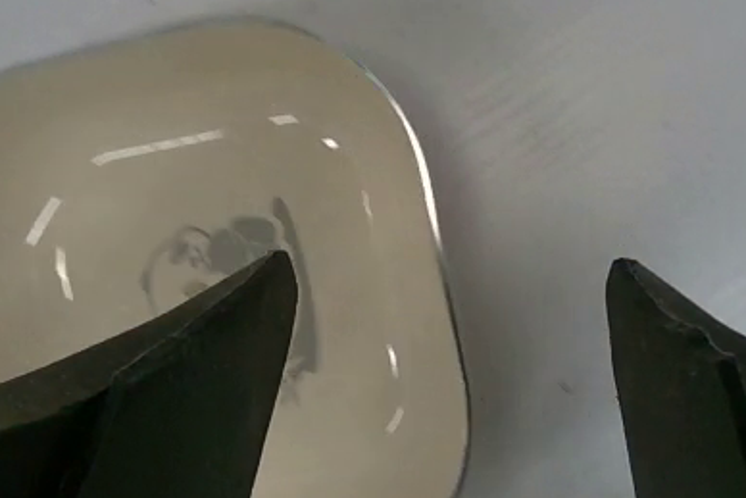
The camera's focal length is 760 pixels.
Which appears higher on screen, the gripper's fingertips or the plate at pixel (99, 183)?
the plate at pixel (99, 183)
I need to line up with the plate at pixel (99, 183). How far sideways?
10.8 cm to the left
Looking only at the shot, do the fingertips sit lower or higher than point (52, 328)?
higher
